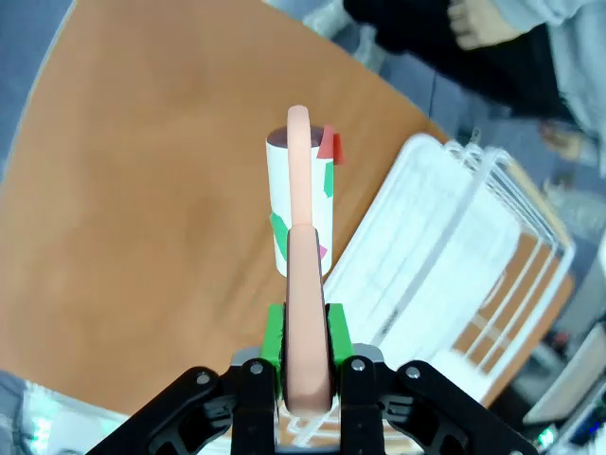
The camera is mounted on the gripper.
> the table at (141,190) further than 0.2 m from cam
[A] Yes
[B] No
[A] Yes
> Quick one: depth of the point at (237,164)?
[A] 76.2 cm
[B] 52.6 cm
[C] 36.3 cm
[C] 36.3 cm
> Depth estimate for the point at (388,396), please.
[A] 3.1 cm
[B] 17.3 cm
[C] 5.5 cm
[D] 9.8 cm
[D] 9.8 cm
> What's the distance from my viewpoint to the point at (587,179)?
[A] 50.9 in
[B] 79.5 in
[B] 79.5 in
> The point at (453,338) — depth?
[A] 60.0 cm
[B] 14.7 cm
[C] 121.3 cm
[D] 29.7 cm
[A] 60.0 cm
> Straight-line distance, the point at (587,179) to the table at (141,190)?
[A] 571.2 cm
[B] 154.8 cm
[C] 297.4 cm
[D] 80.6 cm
[C] 297.4 cm
